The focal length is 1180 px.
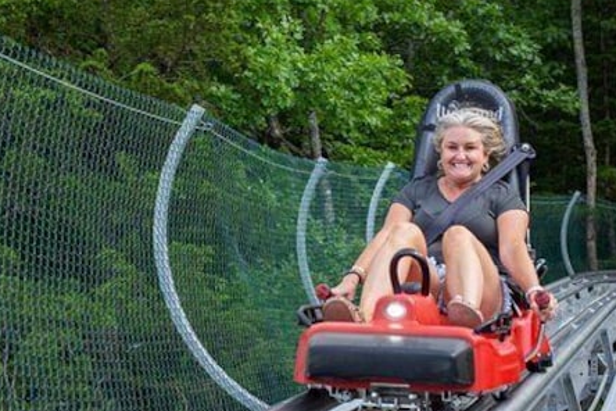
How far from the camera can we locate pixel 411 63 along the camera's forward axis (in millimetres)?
21855

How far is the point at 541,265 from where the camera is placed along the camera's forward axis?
536 cm

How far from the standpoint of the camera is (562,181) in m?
28.5

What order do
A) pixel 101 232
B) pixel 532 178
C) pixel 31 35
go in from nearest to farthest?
pixel 101 232 → pixel 31 35 → pixel 532 178

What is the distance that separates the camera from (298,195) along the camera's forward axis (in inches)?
292

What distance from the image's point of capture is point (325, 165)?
7.29 meters

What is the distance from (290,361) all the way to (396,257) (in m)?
2.79

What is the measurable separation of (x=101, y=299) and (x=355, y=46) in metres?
12.9

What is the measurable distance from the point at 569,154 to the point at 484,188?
78.8 ft

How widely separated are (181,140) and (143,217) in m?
0.37

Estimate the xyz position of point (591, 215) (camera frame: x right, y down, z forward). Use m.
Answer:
(5.19, 0.19, 21.36)

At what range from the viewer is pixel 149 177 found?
522 cm

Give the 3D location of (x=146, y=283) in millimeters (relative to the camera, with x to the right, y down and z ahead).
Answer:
(-692, 335, 5124)

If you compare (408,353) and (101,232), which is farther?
(101,232)

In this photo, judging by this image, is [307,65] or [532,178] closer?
[307,65]

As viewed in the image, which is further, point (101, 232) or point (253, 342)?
point (253, 342)

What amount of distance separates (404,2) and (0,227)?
15.9 metres

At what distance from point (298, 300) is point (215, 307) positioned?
1.46m

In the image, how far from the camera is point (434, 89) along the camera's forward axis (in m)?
23.6

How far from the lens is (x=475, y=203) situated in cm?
529

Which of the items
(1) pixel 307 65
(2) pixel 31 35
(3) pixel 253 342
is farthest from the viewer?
(1) pixel 307 65

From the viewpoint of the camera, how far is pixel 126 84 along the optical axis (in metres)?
12.0

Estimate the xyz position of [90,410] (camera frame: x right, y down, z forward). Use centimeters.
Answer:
(-85, 80, 472)
